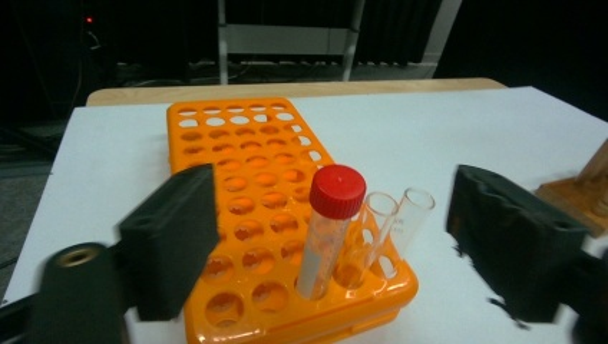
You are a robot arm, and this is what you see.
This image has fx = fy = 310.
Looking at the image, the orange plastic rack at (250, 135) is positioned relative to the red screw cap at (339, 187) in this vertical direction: up.
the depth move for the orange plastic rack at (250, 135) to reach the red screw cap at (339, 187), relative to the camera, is closer
